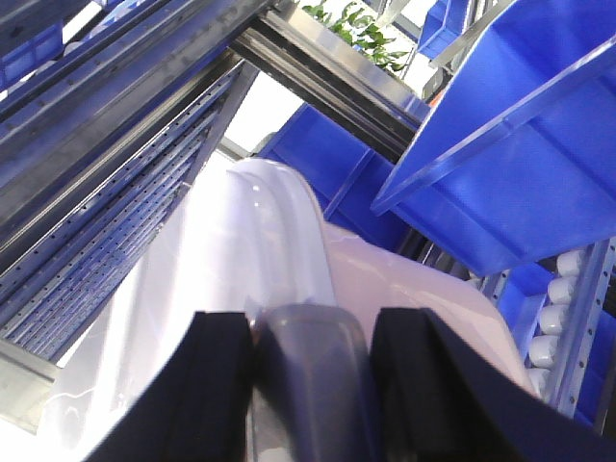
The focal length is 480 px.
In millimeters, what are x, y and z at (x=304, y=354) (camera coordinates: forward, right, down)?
(96, -1, 28)

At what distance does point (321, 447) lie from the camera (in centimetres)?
8.6

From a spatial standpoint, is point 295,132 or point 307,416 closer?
point 307,416

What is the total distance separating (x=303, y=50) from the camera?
0.831m

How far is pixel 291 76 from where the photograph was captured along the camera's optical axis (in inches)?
33.45

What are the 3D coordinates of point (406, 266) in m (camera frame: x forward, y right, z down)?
(0.181, 0.038, 0.019)

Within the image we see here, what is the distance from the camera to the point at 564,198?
1.511ft

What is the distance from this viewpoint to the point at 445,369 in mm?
88

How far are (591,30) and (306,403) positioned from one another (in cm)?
84.5

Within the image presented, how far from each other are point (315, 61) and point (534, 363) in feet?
1.973

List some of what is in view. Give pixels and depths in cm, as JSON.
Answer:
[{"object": "tilted blue tote", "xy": [520, 164], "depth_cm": 45.5}]

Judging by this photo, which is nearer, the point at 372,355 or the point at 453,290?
the point at 372,355

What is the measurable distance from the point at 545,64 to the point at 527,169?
43.1 cm

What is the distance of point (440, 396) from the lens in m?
0.083

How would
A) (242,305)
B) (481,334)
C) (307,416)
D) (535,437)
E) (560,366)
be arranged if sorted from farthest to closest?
1. (560,366)
2. (481,334)
3. (242,305)
4. (307,416)
5. (535,437)

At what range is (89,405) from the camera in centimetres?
18.0

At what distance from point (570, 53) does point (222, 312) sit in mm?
841

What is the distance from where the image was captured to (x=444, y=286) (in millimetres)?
181
